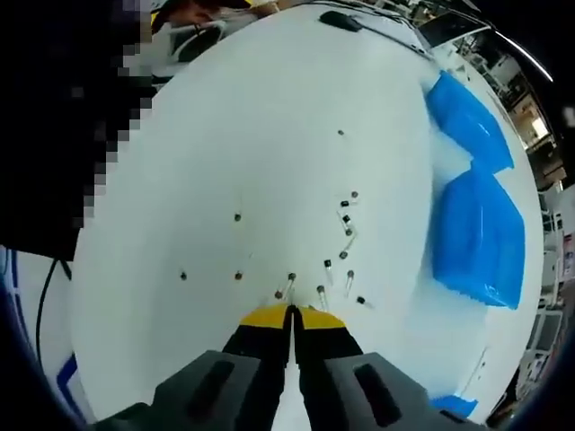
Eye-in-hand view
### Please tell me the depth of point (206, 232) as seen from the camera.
0.129 meters, roughly.

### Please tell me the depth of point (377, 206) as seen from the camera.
0.143 meters, roughly.

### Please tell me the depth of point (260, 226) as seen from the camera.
0.133 meters, roughly.

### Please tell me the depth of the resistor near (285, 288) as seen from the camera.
0.123 meters, roughly.

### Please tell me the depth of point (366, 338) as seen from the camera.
0.117 meters, roughly.

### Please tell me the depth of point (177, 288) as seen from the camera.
0.117 meters, roughly.

